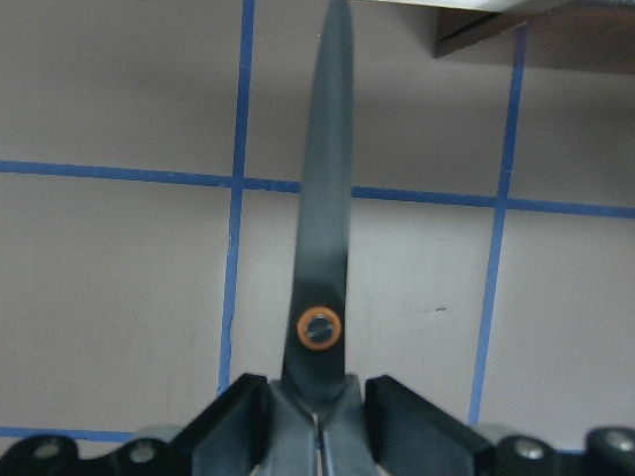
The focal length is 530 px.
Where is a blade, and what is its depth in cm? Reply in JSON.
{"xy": [315, 373], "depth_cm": 13.5}
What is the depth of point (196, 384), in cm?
48.8
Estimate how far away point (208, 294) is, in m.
0.478
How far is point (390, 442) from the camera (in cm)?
12.2
